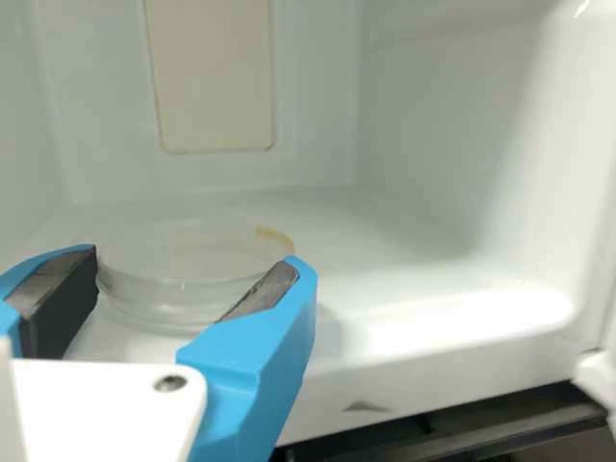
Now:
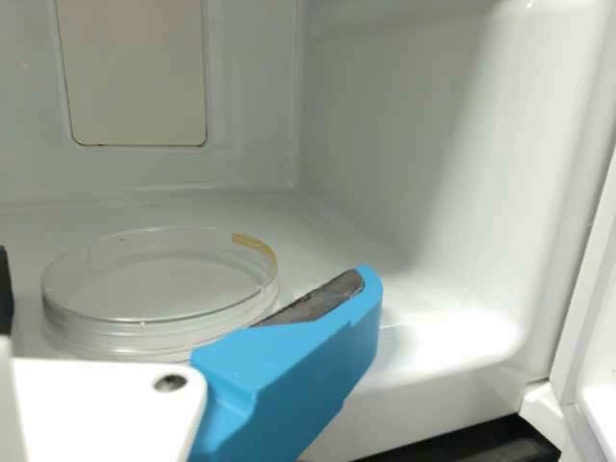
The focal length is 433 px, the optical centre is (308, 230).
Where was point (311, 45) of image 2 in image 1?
[369, 53]
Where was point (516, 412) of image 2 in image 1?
[569, 378]
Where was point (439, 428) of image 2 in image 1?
[499, 389]
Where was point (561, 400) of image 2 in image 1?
[613, 366]
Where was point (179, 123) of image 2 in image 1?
[249, 128]
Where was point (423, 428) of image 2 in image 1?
[484, 388]
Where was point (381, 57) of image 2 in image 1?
[439, 61]
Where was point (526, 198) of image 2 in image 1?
[579, 184]
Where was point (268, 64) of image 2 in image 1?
[329, 72]
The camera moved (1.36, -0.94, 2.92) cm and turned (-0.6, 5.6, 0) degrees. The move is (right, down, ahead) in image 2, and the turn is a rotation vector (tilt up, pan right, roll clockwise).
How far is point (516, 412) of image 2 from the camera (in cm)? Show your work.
Same point in image 1: (569, 378)
Lens distortion: small
Without the rotation = (569, 378) rotated by (0.6, -5.6, 0) degrees = (514, 366)
Parallax in y = 366 − 412 = -46 px
Pixels from centre = 366 − 230 = 136 px
Depth = (focal length × move down − pixels from centre × move ahead) / parallax = (433 × (-0.94) − 136 × 2.92) / (-46) = (-407.02 − 397.12) / (-46) = -804.14 / (-46) = 17.5 cm
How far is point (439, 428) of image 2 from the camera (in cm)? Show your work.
Same point in image 1: (499, 389)
Lens distortion: small
Without the rotation = (499, 389) rotated by (0.6, -5.6, 0) degrees = (450, 378)
Parallax in y = 378 − 428 = -50 px
Pixels from centre = 378 − 230 = 148 px
Depth = (focal length × move down − pixels from centre × move ahead) / parallax = (433 × (-0.94) − 148 × 2.92) / (-50) = (-407.02 − 432.16) / (-50) = -839.18 / (-50) = 16.8 cm
